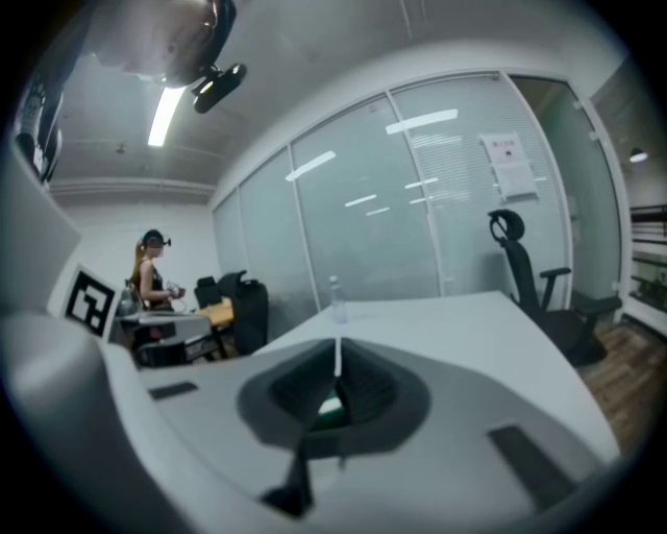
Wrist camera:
The camera's distance to the spot at pixel (459, 288) is greater than its distance to the pack at (331, 409) by 2.3 ft.
The depth at the spot at pixel (271, 249) is 5.7 ft.
In camera coordinates, the spot at pixel (320, 147) has a depth of 4.1 ft.
In this image, the depth of the spot at pixel (231, 178) is roughly 6.6 ft.
